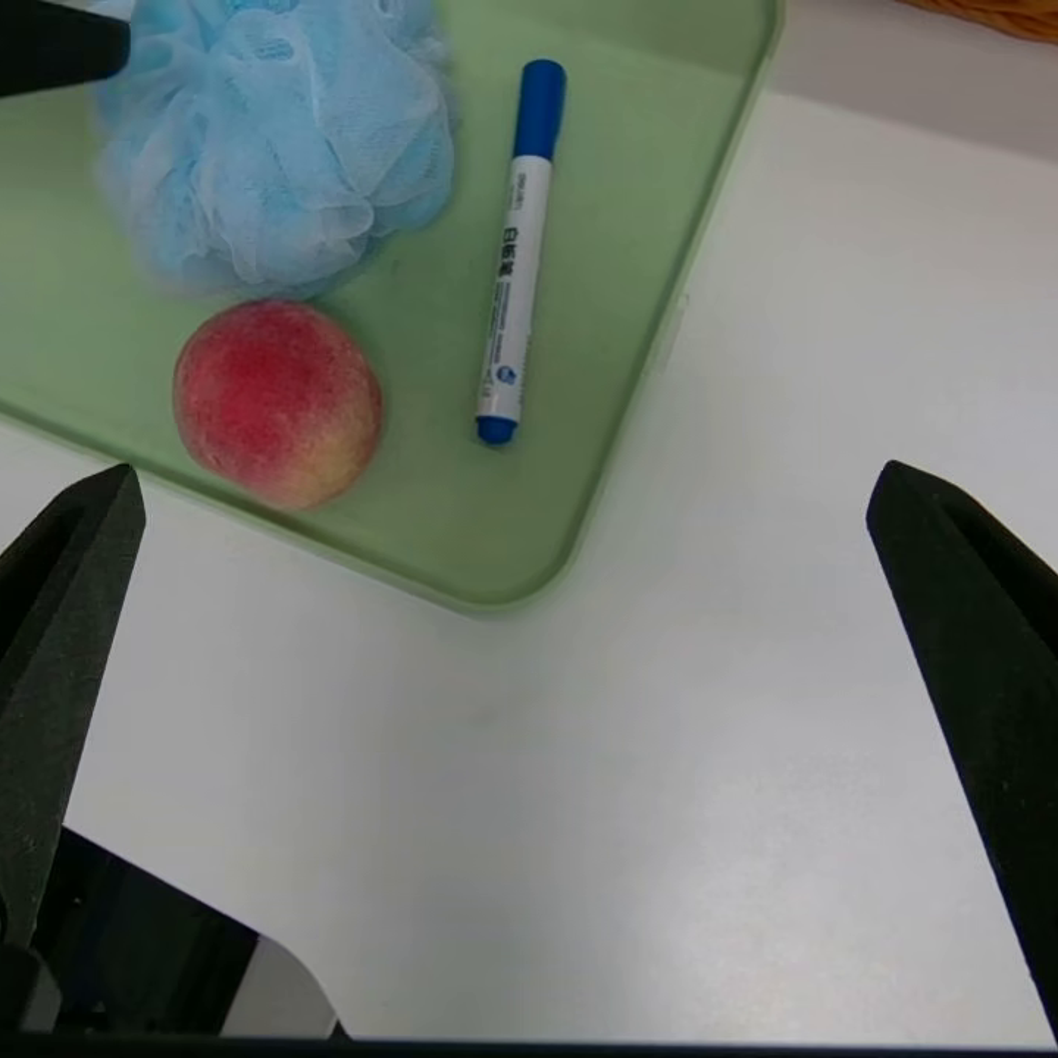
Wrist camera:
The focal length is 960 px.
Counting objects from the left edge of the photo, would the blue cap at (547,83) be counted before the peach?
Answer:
no
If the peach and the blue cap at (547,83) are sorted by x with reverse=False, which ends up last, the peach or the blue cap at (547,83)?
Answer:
the blue cap
